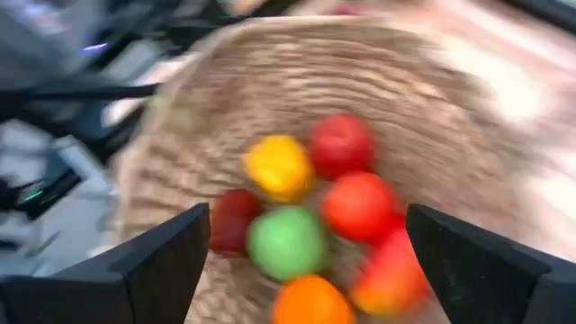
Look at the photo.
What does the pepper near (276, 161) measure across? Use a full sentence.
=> To grasp the pepper near (276, 161), the gripper must open about 3.3 inches.
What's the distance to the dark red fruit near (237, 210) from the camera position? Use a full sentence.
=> The scene depth at the dark red fruit near (237, 210) is 13.7 inches.
